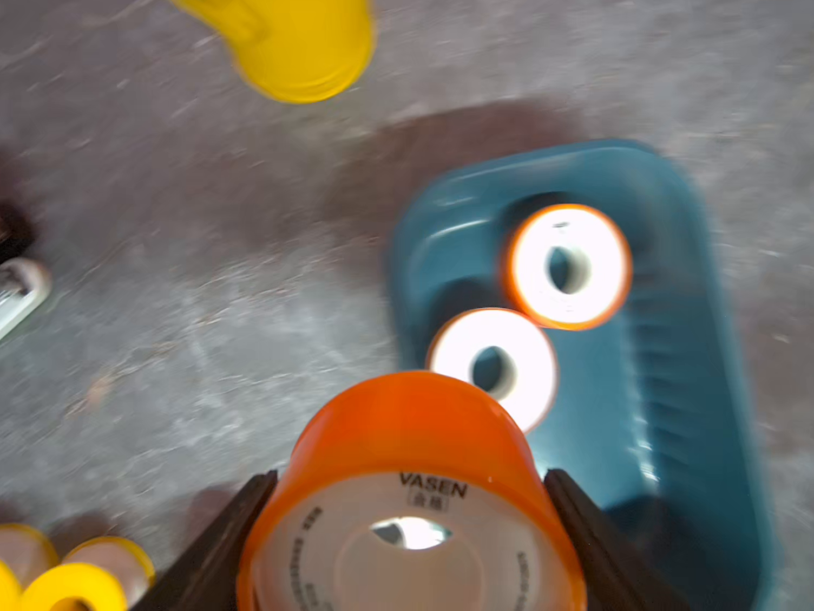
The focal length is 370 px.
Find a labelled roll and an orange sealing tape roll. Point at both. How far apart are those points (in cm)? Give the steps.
Labelled roll: at (575, 230), depth ≈ 21.5 cm
Orange sealing tape roll: at (409, 517), depth ≈ 6.7 cm
Difference across the image ≈ 12.1 cm
Depth difference = 21.5 - 6.7 = 14.8 cm
Total distance = sqrt(difference across the image^2 + depth difference^2) = sqrt(12.1^2 + 14.8^2) = 19.1 cm
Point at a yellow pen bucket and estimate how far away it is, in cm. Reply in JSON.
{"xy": [290, 11], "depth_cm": 16.2}
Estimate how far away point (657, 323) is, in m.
0.218
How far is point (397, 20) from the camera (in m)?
0.242
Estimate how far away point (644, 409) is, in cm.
23.6
